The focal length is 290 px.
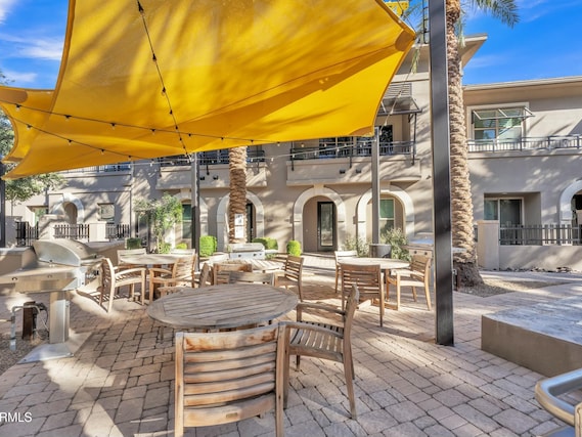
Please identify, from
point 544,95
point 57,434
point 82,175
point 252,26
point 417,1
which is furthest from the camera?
point 82,175

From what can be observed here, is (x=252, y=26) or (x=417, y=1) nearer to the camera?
(x=252, y=26)

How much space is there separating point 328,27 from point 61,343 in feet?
15.1

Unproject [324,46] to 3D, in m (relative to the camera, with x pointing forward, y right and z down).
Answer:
(3.08, 0.36, -1.85)

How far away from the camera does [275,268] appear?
195 inches

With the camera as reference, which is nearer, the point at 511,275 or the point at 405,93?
the point at 511,275

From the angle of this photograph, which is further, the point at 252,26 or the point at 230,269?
the point at 230,269

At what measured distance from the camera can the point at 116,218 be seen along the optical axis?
47.1 ft

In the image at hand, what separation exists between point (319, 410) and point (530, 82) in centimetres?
1479

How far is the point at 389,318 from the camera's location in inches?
175

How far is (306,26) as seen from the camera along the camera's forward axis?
2.75 meters

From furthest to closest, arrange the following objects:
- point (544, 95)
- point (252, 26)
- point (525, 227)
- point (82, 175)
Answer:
point (82, 175), point (544, 95), point (525, 227), point (252, 26)

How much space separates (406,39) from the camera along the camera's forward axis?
3077 mm

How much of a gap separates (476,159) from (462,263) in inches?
289

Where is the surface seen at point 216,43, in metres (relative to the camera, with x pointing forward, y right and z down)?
(2.81, -0.74, -1.73)

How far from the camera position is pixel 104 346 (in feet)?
11.4

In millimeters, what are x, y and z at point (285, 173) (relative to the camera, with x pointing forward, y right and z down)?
(13139, -250, -2065)

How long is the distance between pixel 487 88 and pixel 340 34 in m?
12.2

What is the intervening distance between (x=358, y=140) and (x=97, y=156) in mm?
9990

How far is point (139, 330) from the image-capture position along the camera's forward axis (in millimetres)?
3983

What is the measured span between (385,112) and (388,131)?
90.5 inches

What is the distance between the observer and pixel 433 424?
2.14 metres

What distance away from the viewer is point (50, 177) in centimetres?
1087
